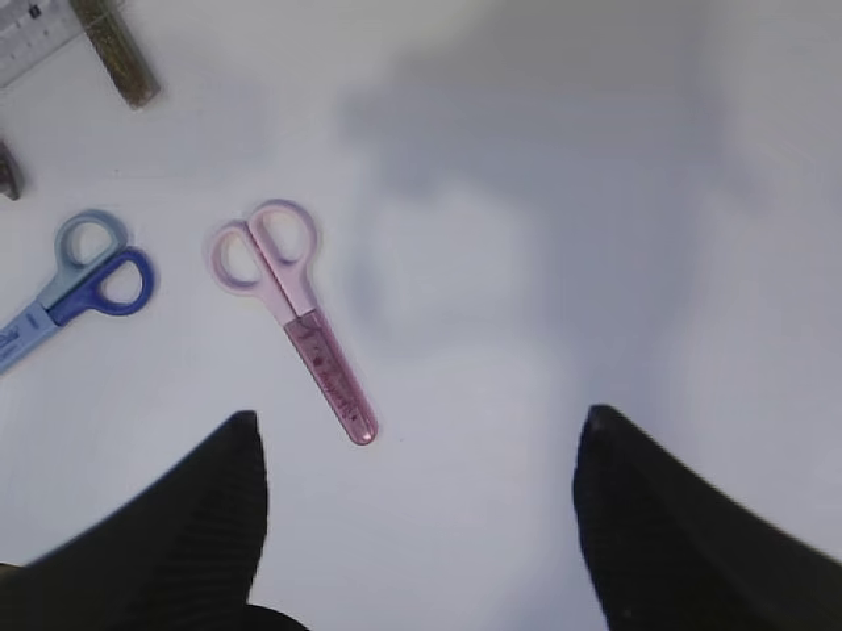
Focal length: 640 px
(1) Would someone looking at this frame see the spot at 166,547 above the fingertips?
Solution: No
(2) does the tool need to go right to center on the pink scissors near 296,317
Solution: No
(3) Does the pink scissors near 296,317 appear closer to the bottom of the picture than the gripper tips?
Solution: No
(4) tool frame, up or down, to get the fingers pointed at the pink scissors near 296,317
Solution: Down
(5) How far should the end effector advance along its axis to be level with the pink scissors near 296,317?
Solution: 175 millimetres
